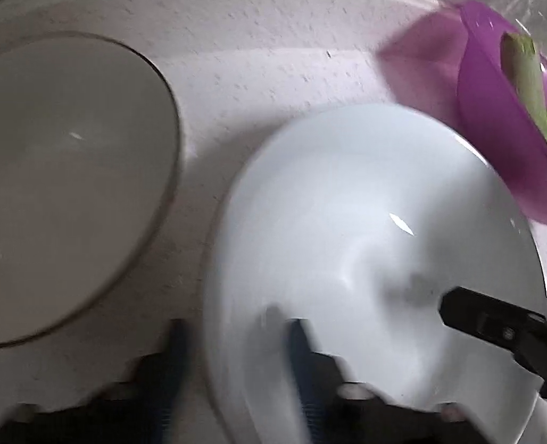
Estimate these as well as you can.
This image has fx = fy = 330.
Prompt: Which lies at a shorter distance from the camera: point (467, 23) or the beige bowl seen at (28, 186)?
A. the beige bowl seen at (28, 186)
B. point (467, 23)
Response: A

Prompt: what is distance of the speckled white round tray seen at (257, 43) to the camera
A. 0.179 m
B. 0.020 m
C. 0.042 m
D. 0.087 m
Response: A

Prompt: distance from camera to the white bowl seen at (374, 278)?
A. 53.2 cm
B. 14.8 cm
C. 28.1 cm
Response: B

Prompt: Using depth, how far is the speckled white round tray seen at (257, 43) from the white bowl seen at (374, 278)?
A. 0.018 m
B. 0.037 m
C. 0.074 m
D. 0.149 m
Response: D

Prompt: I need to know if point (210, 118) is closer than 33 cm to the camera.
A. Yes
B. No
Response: A

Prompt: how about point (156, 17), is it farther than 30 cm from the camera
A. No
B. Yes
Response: A

